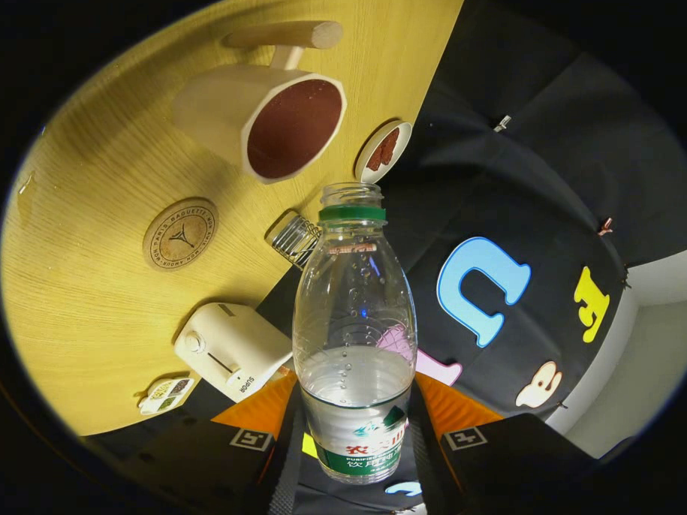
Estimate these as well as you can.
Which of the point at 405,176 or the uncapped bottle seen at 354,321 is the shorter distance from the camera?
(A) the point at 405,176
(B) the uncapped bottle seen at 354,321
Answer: (B) the uncapped bottle seen at 354,321
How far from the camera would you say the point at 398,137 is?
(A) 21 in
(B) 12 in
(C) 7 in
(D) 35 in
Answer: (A) 21 in
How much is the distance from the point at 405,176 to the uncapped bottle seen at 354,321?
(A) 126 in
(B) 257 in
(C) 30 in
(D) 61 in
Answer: (C) 30 in
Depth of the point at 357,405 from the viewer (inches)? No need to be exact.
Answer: 3 in
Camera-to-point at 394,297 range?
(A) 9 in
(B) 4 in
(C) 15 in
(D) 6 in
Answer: (B) 4 in
